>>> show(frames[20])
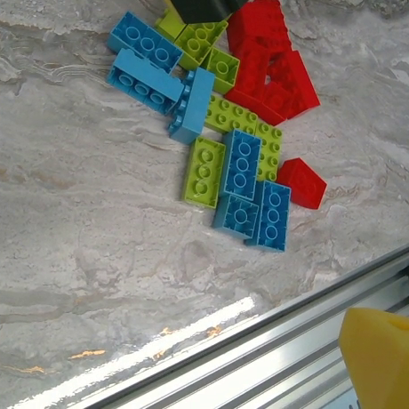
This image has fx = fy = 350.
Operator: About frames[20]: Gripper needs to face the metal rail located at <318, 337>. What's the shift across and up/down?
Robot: Right 15.4 centimetres, down 20.8 centimetres.
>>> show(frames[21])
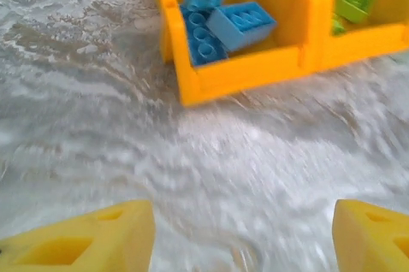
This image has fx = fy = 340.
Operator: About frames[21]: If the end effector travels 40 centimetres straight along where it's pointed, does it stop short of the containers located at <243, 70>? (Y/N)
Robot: N.
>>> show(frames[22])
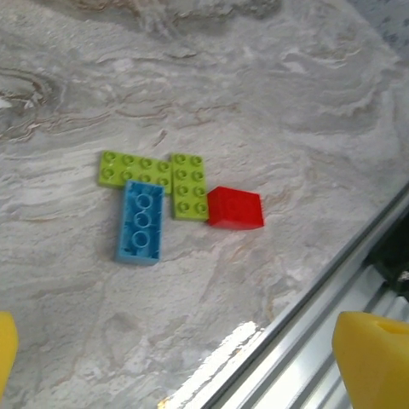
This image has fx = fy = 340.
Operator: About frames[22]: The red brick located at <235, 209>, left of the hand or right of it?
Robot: Right.
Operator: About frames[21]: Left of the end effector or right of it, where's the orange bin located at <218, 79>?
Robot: Left.
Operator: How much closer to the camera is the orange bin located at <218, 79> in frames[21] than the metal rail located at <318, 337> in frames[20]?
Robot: 9.1 centimetres.
